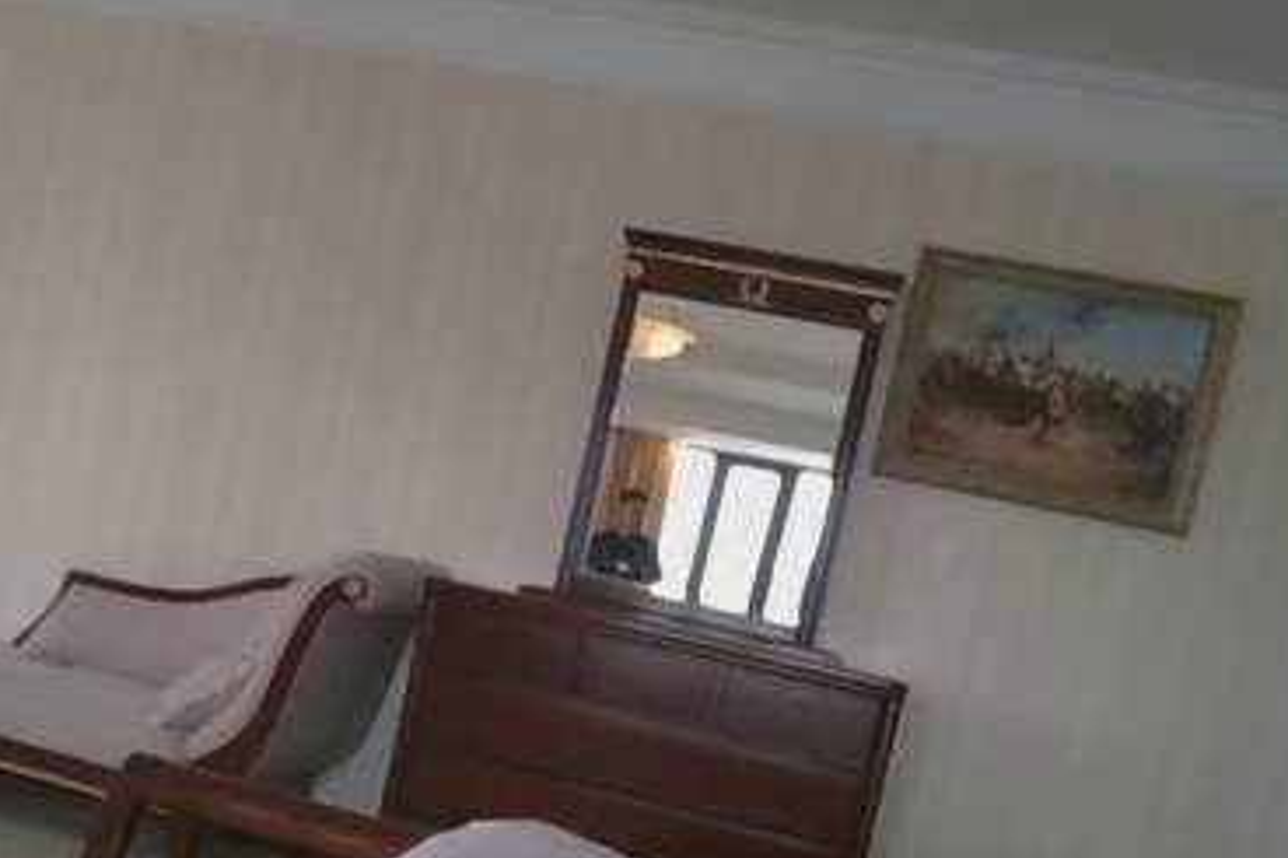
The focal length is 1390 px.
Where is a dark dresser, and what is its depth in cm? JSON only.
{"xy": [701, 751], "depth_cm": 317.9}
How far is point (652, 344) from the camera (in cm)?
361.8
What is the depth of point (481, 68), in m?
3.744
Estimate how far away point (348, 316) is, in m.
3.811
